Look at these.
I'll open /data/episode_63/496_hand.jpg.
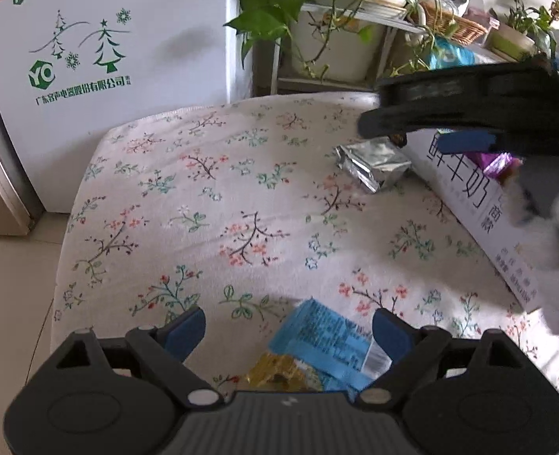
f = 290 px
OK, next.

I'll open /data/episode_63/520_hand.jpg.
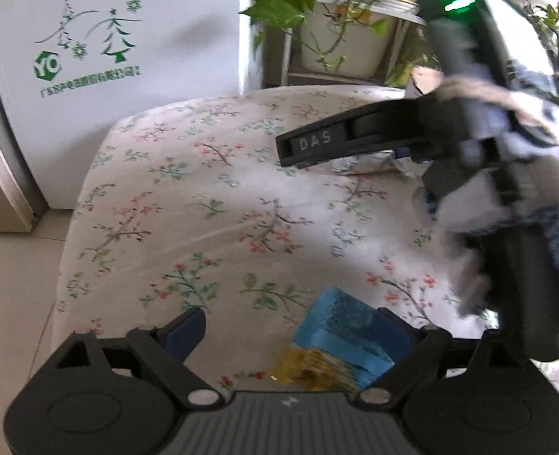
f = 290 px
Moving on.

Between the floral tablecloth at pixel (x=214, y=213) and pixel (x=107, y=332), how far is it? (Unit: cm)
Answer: around 12cm
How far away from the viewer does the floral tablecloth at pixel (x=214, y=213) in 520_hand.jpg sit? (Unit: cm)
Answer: around 22cm
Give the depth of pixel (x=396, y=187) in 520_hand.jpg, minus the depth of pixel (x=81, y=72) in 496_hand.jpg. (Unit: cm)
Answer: -9cm
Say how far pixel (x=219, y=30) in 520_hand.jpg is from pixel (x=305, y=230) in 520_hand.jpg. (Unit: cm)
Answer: around 31cm
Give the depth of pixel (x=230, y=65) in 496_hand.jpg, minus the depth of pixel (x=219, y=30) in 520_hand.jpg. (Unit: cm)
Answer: 6cm
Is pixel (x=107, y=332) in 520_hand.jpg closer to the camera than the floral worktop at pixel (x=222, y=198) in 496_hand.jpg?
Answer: yes
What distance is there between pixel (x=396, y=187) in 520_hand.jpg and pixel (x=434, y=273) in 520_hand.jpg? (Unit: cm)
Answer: around 10cm
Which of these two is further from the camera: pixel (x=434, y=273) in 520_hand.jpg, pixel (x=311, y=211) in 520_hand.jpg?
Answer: pixel (x=311, y=211) in 520_hand.jpg
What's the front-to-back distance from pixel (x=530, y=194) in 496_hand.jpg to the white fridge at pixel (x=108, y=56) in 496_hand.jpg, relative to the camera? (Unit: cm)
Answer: around 23cm
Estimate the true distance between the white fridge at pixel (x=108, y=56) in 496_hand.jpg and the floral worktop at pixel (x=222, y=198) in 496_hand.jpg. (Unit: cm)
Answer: around 32cm
